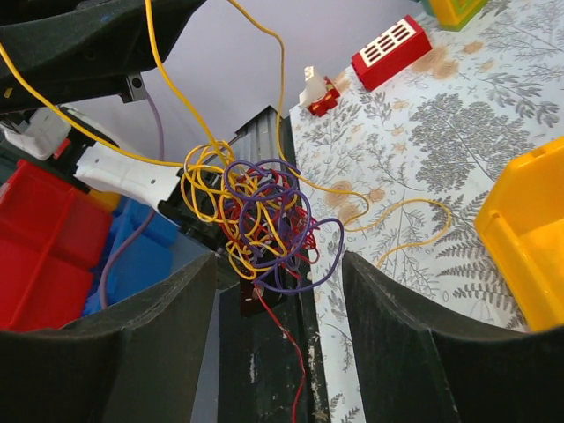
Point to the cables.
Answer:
(260, 225)

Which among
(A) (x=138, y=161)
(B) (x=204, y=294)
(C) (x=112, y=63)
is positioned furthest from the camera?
(A) (x=138, y=161)

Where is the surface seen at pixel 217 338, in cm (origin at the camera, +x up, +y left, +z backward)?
(-16.0, 8.4, -44.6)

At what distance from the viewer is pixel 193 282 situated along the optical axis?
10.9cm

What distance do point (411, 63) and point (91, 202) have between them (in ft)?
1.79

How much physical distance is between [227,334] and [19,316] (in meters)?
0.26

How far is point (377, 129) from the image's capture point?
45.1cm

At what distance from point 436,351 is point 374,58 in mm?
498

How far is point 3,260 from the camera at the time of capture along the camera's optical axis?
43.7 cm

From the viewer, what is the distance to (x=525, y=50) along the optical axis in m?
0.36

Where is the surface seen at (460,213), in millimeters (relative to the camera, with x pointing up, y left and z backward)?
(2, -165, -319)

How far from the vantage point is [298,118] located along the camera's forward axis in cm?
60.0

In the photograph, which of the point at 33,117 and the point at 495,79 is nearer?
the point at 33,117

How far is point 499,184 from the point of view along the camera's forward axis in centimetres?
24.1

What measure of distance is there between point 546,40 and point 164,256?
0.61 m

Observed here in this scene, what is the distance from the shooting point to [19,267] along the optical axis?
1.468ft

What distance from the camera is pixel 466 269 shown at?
11.41 inches

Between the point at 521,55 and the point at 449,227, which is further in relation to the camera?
the point at 521,55
